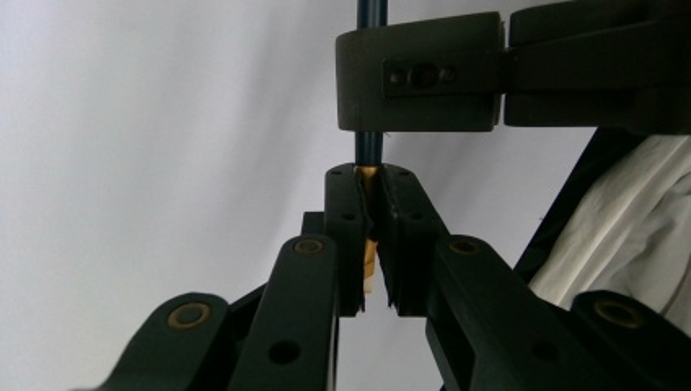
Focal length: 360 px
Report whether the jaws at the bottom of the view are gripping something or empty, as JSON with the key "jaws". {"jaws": "gripping something"}
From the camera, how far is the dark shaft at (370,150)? approx. 9.2 cm
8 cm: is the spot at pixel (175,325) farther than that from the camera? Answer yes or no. no
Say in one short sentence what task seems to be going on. Two grippers seem to be handling a thin rod together, perhaps passing it from one to the other.
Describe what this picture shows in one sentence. Two dark grippers hold a thin rod with a dark shaft and a gold-coloured section against a pale backdrop, with some whitish fabric at the right.
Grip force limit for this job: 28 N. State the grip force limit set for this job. 28 N
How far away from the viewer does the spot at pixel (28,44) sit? approx. 14.2 cm
